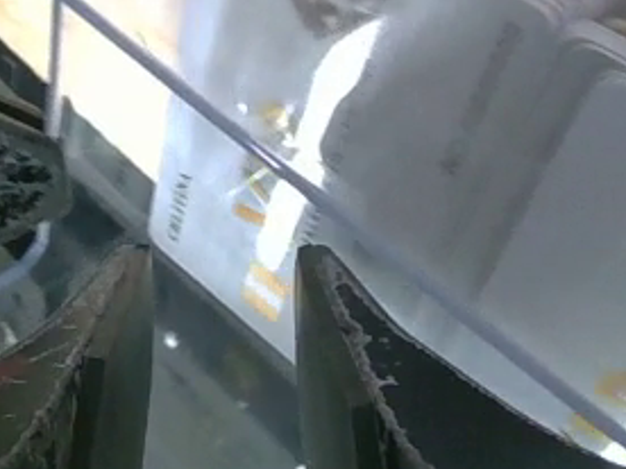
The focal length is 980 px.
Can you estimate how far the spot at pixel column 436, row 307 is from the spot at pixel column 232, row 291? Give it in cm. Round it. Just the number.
5
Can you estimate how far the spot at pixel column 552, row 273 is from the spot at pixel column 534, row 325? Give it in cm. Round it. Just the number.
1
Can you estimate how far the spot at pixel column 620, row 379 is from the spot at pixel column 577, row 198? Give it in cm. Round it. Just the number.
3
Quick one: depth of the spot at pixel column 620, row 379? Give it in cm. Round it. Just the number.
13
